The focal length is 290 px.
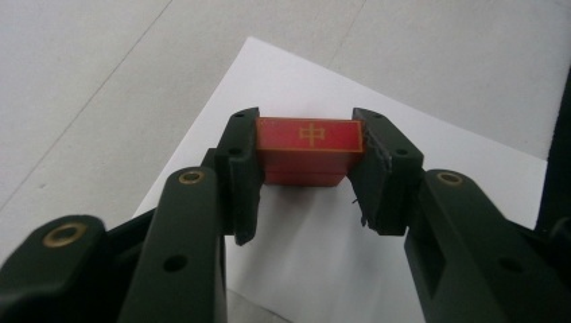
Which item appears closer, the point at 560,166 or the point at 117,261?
the point at 117,261

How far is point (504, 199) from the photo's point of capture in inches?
4.94

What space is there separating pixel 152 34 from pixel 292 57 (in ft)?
0.238

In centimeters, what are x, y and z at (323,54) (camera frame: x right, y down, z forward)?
(1.9, -5.4, 14.6)

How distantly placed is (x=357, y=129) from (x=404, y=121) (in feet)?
0.197

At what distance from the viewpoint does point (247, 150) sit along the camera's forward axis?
0.078 m

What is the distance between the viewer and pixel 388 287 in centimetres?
11.4

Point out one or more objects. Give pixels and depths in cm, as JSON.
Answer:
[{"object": "red block", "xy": [309, 148], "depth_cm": 8.2}, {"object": "white sheet", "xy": [317, 256], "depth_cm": 11.7}]

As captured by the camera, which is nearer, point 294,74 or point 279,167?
point 279,167

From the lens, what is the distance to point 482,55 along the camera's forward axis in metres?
0.148

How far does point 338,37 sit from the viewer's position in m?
0.149

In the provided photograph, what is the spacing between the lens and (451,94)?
5.54 inches

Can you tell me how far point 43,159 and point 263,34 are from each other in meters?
0.117

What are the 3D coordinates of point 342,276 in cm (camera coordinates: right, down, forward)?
(2.2, 4.5, 11.5)

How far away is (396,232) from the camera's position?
0.085 meters

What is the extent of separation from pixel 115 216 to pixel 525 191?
0.578ft

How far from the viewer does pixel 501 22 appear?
155mm
